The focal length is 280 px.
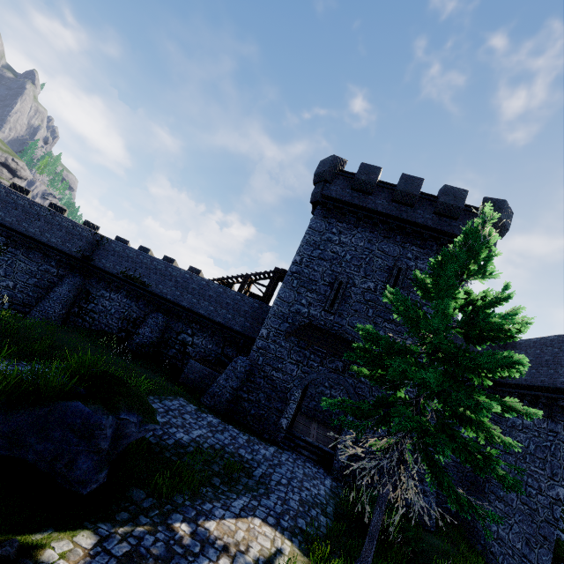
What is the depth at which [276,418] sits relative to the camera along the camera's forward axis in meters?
15.0

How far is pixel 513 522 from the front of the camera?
12.4 m

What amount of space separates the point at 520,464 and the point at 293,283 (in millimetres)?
14038

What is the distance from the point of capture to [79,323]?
2233 cm

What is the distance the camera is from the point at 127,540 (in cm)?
506

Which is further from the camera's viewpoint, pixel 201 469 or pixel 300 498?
pixel 300 498

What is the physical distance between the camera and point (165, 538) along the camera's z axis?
5.47 m

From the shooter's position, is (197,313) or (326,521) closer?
(326,521)

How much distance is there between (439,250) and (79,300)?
26.6 m

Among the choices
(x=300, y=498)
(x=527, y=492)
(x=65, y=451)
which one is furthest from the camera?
(x=527, y=492)

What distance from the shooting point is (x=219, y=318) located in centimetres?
2039

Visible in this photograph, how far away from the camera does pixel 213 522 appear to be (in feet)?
21.6

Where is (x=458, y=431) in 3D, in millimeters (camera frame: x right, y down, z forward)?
(4342, 3671, 6930)

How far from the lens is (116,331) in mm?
21719

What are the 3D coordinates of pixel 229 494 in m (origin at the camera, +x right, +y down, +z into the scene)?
(-1.53, 6.20, 8.22)

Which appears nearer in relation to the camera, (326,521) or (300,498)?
(326,521)

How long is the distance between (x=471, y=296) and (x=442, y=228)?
29.1 feet

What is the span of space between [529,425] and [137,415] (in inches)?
676

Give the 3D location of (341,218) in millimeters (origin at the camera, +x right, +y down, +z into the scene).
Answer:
(3751, -3973, 17781)

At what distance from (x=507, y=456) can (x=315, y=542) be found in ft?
42.2

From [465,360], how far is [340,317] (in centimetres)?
973

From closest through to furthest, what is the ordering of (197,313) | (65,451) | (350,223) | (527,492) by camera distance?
(65,451), (527,492), (350,223), (197,313)

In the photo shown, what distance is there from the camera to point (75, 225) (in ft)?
74.8
